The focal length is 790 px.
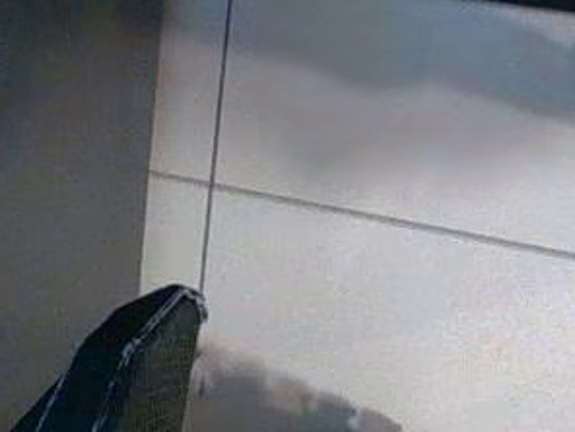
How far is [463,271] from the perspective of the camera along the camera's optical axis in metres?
0.62

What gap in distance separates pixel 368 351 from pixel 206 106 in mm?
245

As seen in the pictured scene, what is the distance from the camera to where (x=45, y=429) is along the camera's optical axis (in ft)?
0.27

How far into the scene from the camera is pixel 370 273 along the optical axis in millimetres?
652

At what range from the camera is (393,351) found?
0.66 metres

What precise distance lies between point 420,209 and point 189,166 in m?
0.20

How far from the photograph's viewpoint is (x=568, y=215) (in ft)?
1.92

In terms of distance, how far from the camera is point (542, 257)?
1.964 ft

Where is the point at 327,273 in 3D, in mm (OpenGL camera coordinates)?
(34, -47, -665)

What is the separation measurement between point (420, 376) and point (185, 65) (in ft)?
1.06

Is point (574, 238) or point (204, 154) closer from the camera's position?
point (574, 238)

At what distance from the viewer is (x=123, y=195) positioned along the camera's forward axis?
664 millimetres

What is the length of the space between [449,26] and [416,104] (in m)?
0.06

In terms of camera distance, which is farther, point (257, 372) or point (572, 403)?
point (257, 372)

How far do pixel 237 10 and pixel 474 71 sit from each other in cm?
19.6

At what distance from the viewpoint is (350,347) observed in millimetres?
672

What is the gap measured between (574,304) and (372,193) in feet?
0.60

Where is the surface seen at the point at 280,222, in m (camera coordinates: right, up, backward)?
(-0.004, -0.005, -0.669)

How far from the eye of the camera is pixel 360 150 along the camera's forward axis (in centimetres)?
63.2

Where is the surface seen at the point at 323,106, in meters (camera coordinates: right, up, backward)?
(0.030, 0.089, -0.636)
